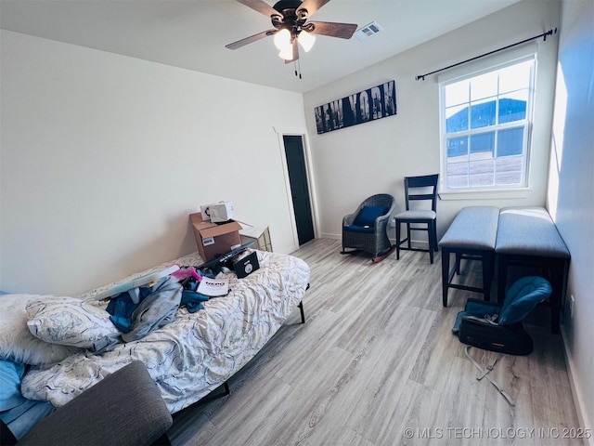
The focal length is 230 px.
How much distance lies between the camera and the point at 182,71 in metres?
2.73

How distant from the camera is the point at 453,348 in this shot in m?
1.71

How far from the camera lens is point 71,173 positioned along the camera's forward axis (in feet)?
6.82

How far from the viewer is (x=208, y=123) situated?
299 centimetres

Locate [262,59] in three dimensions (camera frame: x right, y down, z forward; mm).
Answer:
(-415, -1942, 2799)

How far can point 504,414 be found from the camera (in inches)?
49.4

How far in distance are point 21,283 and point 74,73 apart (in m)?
1.82

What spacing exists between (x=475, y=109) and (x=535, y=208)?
1.37 metres

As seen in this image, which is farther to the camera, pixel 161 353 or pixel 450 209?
pixel 450 209

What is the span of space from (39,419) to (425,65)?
4.50 m

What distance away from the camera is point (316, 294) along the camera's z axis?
271cm

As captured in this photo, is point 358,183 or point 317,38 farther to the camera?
point 358,183

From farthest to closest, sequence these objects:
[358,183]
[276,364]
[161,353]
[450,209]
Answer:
[358,183] → [450,209] → [276,364] → [161,353]

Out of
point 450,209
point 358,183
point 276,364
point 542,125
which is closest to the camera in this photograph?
point 276,364

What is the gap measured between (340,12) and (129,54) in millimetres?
2074

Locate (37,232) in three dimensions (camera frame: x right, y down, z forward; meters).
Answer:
(-2.14, 0.08, 1.94)

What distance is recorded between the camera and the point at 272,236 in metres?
3.84

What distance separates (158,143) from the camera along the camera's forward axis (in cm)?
257

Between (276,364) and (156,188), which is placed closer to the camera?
(276,364)

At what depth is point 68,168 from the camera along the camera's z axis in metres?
2.06

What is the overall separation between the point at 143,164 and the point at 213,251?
1.19 metres

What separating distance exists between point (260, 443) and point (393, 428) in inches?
28.7

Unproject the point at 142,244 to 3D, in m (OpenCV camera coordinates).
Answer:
(-1.64, 0.23, 2.49)
